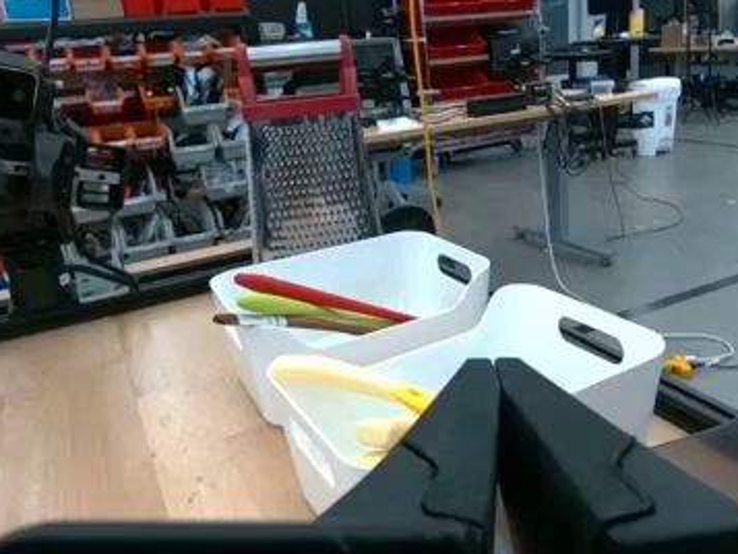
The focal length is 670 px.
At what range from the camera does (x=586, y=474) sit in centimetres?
6.5

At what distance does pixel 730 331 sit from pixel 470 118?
139.8 centimetres

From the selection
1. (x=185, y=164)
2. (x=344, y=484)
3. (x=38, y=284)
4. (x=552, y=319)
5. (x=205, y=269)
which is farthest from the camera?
(x=185, y=164)

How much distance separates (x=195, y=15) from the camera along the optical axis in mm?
2230

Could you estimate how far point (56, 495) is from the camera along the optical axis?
441mm

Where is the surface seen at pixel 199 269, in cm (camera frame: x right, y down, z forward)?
(-20.0, -0.9, 81.6)

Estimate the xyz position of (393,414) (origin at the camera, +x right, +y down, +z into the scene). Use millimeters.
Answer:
(17, 89, 433)

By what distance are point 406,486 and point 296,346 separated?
39.9 centimetres

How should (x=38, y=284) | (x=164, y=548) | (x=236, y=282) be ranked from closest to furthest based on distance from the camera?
(x=164, y=548)
(x=236, y=282)
(x=38, y=284)

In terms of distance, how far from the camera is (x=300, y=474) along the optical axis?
39.7cm

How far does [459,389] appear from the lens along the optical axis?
0.090 meters

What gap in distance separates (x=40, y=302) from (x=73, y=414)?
0.224 m

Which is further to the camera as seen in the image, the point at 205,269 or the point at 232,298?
the point at 205,269

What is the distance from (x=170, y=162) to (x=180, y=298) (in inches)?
71.62

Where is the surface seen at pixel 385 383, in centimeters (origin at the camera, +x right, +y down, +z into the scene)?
(1.1, 6.3, 39.5)

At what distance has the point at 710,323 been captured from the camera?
2648mm

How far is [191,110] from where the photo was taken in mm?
2333

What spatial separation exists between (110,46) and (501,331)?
2119 millimetres

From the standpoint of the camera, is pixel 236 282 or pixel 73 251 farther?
pixel 73 251

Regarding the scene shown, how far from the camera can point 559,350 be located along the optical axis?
43.8 centimetres

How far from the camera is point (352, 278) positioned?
59.9 cm

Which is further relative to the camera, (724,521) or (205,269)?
(205,269)

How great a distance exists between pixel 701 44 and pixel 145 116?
4648 mm
